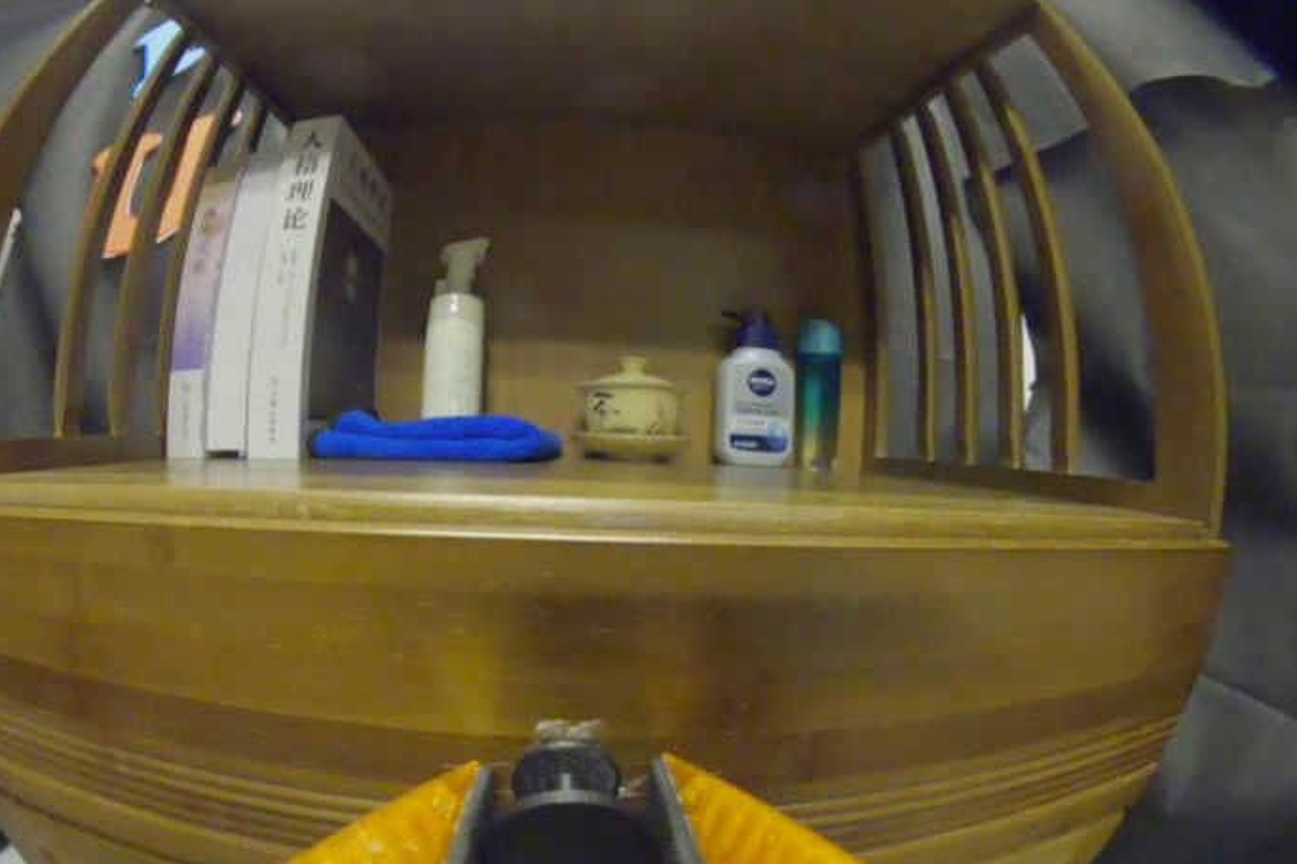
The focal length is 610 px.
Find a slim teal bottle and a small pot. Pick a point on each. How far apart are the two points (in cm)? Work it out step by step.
Slim teal bottle: at (821, 338), depth ≈ 45.3 cm
Small pot: at (625, 399), depth ≈ 41.0 cm
Offset in the image plane ≈ 18.6 cm
Depth offset = 45.3 − 41.0 = 4.3 cm
Total distance = √(offset in the image plane² + depth offset²) = √(18.6² + 4.3²) = 19.1 cm
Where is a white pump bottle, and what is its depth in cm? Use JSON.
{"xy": [456, 310], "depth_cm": 42.6}
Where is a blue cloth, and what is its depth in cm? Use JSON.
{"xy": [441, 437], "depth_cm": 34.9}
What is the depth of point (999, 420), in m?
0.303
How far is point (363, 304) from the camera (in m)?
0.425
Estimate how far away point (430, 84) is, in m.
0.371
